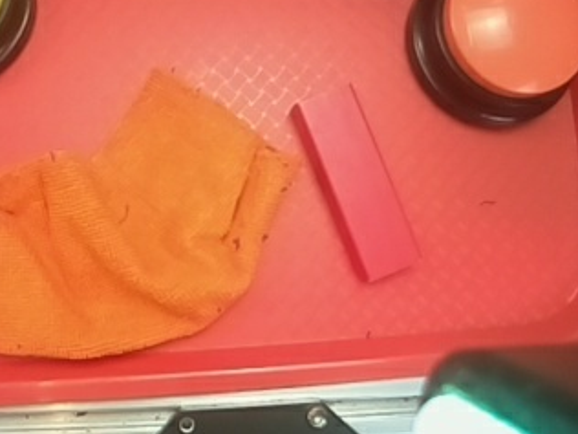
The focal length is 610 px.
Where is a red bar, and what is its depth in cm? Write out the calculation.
Pixel: (357, 178)
Edges: (320, 97), (393, 273)
Apparent size = sqrt((393 - 320)^2 + (273 - 97)^2) = 191 px
True size ≈ 9.2 cm
Depth = focal length * true size / apparent size = 610 * 9.2 / 191 = 29.4 cm
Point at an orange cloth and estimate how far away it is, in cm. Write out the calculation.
Pixel: (116, 224)
Edges: (76, 155), (171, 339)
Apparent size = sqrt((171 - 76)^2 + (339 - 155)^2) = 207 px
True size ≈ 9.6 cm
Depth = focal length * true size / apparent size = 610 * 9.6 / 207 = 28.3 cm
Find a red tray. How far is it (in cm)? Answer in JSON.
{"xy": [509, 279], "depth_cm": 29.9}
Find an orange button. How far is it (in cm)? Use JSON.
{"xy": [509, 30], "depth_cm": 27.8}
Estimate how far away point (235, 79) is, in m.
0.303
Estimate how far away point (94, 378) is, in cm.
28.6
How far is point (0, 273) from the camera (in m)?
0.283
